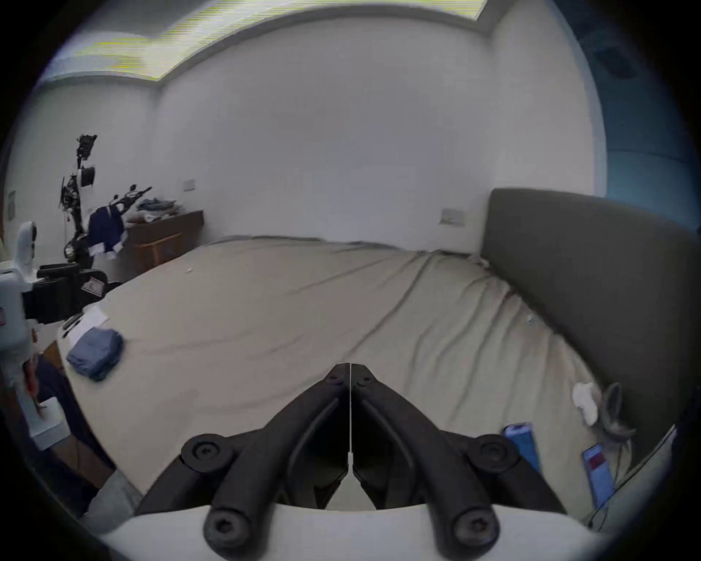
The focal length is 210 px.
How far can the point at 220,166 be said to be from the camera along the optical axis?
1.314 metres

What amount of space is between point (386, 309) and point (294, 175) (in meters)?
1.160

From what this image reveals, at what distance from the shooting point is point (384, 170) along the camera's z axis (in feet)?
3.952

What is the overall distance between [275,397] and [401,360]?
279 millimetres

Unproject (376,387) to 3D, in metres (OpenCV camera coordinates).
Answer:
(0.012, 0.048, 0.085)

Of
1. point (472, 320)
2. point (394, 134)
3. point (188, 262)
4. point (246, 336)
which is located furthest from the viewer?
point (394, 134)

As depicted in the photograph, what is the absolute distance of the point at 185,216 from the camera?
1302mm

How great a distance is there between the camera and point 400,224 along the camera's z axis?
4.361 ft

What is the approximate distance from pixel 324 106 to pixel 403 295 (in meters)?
1.314

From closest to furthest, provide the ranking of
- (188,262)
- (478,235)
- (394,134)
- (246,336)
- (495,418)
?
(495,418) < (246,336) < (188,262) < (394,134) < (478,235)

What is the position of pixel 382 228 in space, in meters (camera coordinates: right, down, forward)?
(0.216, -0.352, 1.363)

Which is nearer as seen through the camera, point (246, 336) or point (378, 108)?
point (246, 336)

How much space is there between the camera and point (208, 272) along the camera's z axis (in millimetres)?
838

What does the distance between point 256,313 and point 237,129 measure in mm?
1533

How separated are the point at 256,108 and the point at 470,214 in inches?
68.59

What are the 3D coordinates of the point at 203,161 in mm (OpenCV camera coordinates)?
(-1266, -1029, 1303)

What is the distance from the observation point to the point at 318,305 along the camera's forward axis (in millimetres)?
642

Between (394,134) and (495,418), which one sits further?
(394,134)

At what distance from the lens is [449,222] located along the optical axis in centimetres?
126.5

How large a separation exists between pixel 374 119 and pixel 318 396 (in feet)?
4.841

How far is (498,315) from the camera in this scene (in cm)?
60.5

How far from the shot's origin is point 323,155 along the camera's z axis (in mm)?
1216

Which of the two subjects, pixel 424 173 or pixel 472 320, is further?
pixel 424 173
